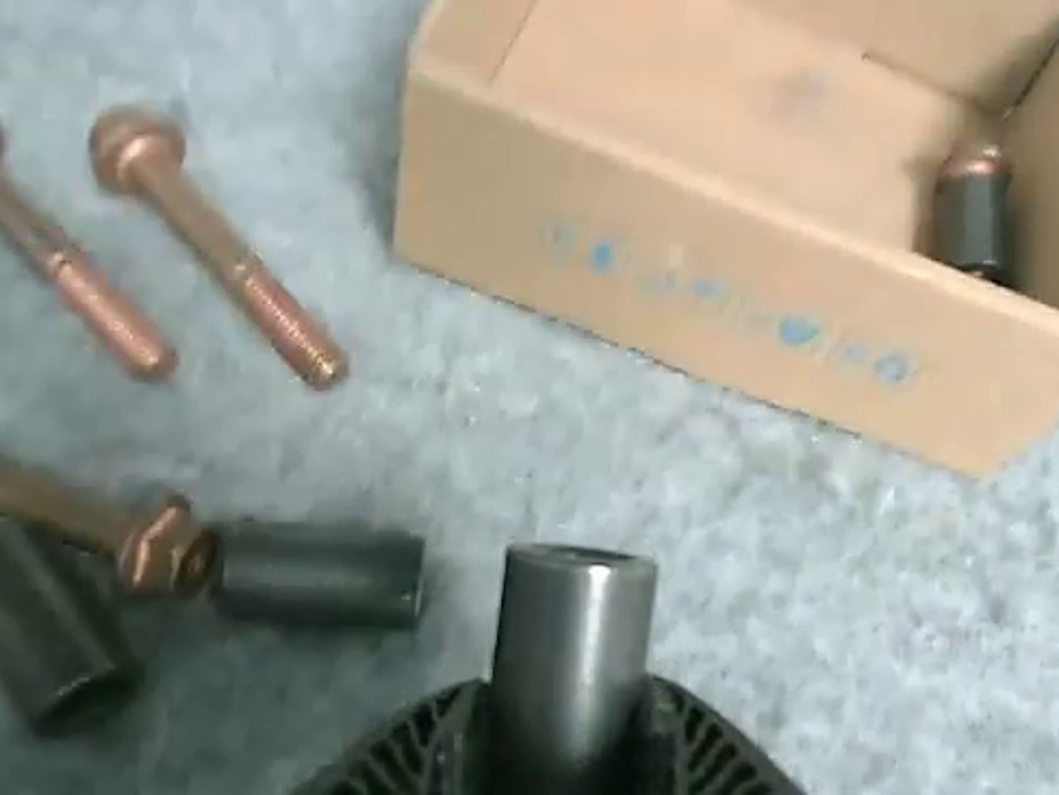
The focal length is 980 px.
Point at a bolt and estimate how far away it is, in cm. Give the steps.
Position in the image: (137, 142)
Endpoints: (100, 116), (340, 349)
Size in pixels = √((340 - 100)² + (349 - 116)²) = 334 px
Physical size ≈ 7.2 cm
Depth = focal length × physical size / size in pixels = 980 × 7.2 / 334 = 21.1 cm
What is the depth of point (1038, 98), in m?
0.291
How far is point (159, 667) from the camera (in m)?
0.171
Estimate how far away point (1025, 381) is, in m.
0.208
